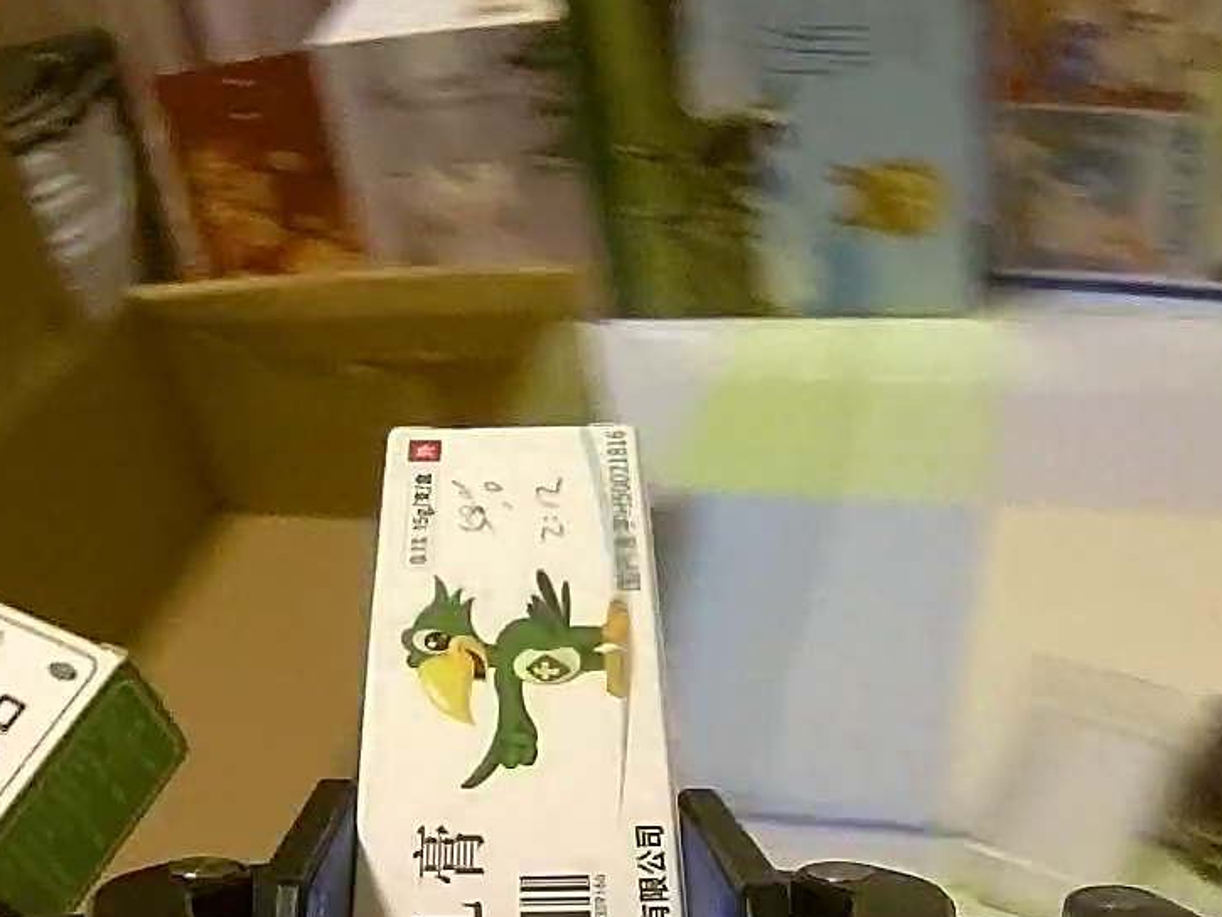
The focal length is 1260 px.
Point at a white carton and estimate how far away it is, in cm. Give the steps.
Pixel: (514, 911)
Endpoints: (359, 797), (669, 794)
Span in the image = sqrt((669 - 359)**2 + (797 - 794)**2) = 310 px
True span ~ 3.4 cm
Depth = focal length * true span / span in the image = 1260 * 3.4 / 310 = 13.8 cm
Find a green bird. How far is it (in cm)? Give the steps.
Pixel: (541, 644)
Endpoints: (428, 698), (625, 607)
Span in the image = sqrt((625 - 428)**2 + (698 - 607)**2) = 217 px
True span ~ 2.6 cm
Depth = focal length * true span / span in the image = 1260 * 2.6 / 217 = 15.1 cm
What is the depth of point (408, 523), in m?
0.163
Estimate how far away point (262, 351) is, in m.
0.550
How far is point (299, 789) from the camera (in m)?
0.471
